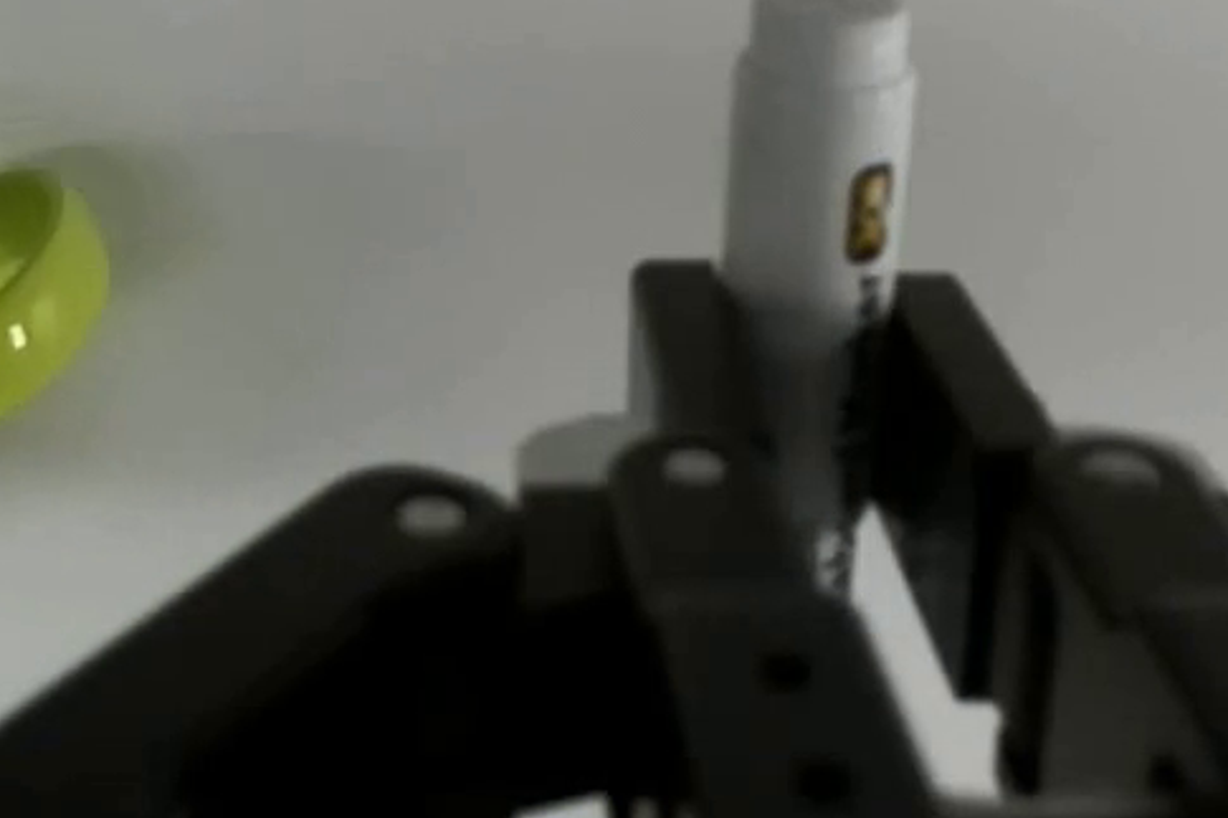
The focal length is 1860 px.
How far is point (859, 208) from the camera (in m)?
0.154
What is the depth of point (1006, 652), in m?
0.134
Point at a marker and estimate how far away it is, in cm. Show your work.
Pixel: (821, 69)
Edge pixels: (721, 272), (892, 288)
Span in the image = sqrt((892 - 721)**2 + (288 - 272)**2) = 172 px
Physical span ~ 1.4 cm
Distance = focal length * physical span / span in the image = 1860 * 1.4 / 172 = 15.1 cm
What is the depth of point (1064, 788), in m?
0.121
